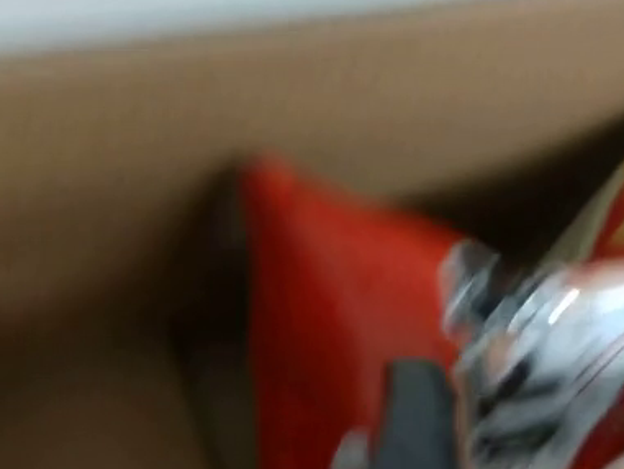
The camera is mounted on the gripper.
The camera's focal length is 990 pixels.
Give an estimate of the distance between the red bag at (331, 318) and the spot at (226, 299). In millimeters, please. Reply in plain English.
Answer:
A straight line from the red bag at (331, 318) to the spot at (226, 299) would be 91mm long.
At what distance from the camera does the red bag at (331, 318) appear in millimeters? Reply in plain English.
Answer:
Along the camera's viewing axis, the red bag at (331, 318) is 252mm out.
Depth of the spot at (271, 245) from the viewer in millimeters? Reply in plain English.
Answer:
The camera sees the spot at (271, 245) at a depth of 263mm.
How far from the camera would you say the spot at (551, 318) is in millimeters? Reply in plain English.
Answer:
The spot at (551, 318) has a depth from the camera of 241mm.
